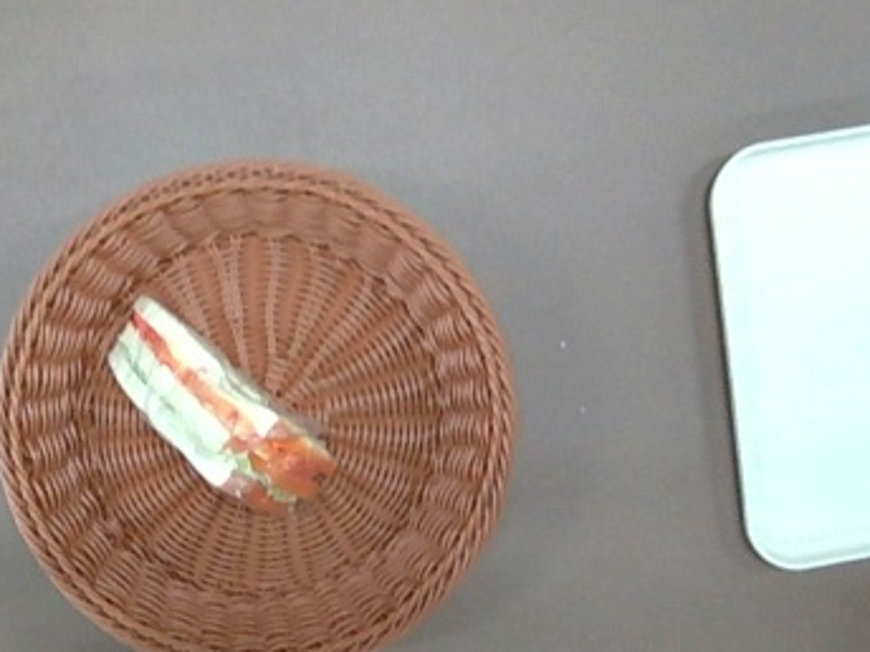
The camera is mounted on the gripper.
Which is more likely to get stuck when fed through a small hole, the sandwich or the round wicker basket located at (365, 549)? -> The round wicker basket.
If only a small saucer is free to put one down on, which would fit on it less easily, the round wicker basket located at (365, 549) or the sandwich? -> The round wicker basket.
